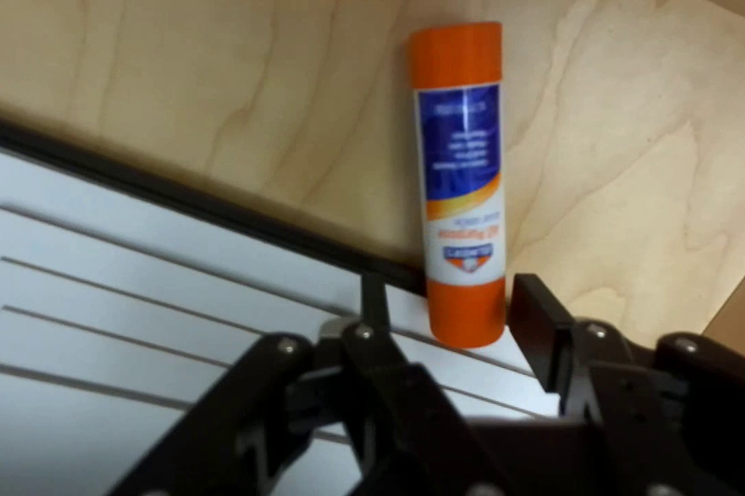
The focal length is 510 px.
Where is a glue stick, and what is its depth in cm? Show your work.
Location: (462, 182)
Edge pixels: (422, 186), (500, 185)
Apparent size = sqrt((500 - 422)**2 + (186 - 185)**2) = 78 px
Physical size ~ 2.4 cm
Distance from the camera = focal length * physical size / apparent size = 510 * 2.4 / 78 = 15.7 cm
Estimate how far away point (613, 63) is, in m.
0.170
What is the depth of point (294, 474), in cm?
20.4
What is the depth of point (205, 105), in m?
0.161
